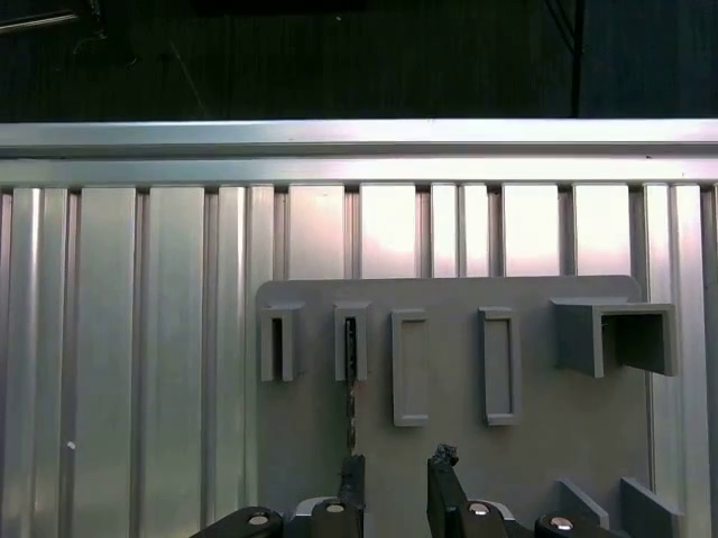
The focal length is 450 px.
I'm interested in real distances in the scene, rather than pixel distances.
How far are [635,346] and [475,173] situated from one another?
0.400 feet

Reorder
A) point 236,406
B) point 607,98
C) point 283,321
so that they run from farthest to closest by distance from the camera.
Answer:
point 607,98 > point 236,406 > point 283,321

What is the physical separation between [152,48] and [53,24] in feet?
0.848

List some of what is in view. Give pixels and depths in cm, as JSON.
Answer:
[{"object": "grey holder tray", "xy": [460, 381], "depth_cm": 23.6}]

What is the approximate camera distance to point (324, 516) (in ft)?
0.377

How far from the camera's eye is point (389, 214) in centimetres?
24.8

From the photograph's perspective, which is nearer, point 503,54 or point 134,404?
point 134,404

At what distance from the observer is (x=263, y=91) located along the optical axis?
41.94 inches

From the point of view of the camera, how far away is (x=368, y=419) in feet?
0.775

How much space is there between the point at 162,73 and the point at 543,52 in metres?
0.927

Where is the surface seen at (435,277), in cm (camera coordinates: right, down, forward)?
(4.3, 0.1, 24.6)

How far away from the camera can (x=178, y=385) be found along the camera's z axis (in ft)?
0.803

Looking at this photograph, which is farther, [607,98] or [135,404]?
[607,98]

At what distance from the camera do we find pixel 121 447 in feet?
0.800

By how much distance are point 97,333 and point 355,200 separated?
162 mm

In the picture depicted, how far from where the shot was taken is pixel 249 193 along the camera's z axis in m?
0.250

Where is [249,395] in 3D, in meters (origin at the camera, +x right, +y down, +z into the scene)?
(-0.059, 0.066, 0.244)

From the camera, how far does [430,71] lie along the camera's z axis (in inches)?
41.86
